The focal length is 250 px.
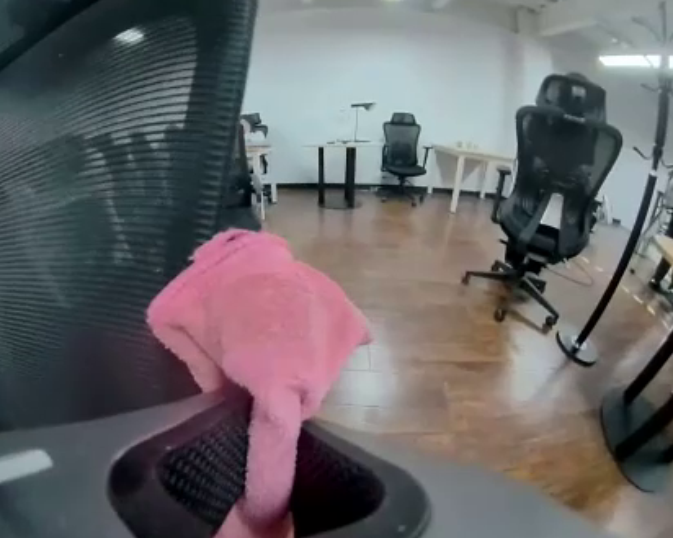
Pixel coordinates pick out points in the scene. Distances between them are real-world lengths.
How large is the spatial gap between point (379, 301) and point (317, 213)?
1.58 m

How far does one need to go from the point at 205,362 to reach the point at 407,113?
12.244ft

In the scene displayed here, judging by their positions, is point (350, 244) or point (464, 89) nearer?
point (350, 244)

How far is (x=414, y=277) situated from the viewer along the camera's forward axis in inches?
66.76

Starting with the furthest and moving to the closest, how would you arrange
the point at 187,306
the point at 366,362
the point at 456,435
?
the point at 366,362
the point at 456,435
the point at 187,306

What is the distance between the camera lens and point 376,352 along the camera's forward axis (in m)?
1.12

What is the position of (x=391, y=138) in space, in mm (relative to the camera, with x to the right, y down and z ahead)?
(764, -1680, 3061)

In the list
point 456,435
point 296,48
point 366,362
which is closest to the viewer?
point 456,435

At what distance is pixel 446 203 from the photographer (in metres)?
3.25

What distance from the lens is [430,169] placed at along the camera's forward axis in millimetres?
3465

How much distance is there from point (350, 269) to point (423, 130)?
2.61 m

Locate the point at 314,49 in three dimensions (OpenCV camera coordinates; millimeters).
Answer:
(-131, -2860, 2623)

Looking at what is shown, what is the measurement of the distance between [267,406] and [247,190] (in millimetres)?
1508

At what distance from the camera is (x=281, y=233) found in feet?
7.37

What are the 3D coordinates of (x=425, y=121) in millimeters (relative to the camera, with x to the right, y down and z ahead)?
(1279, -1960, 3107)

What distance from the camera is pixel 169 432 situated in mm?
51

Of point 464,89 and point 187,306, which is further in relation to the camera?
point 464,89

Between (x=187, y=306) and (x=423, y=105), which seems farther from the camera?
(x=423, y=105)

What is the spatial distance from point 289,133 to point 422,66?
79.06 inches

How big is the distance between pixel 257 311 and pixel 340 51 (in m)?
3.83

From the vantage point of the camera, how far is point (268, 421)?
74 millimetres

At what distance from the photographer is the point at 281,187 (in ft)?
11.39

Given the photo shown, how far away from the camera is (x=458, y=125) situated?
310.9cm
